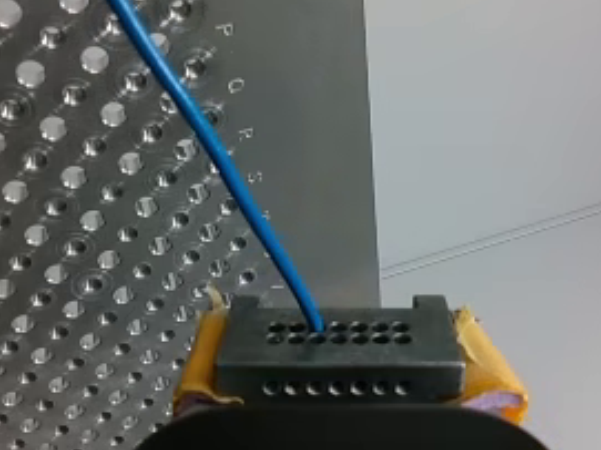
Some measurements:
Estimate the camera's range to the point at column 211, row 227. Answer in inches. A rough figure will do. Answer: 11 in
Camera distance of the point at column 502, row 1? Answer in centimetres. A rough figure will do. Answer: 102 cm
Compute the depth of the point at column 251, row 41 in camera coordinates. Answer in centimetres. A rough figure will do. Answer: 23 cm
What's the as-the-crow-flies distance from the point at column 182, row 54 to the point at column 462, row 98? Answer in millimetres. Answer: 945 mm
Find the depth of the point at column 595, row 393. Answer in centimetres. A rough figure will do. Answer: 100 cm
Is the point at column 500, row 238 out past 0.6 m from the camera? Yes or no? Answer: yes
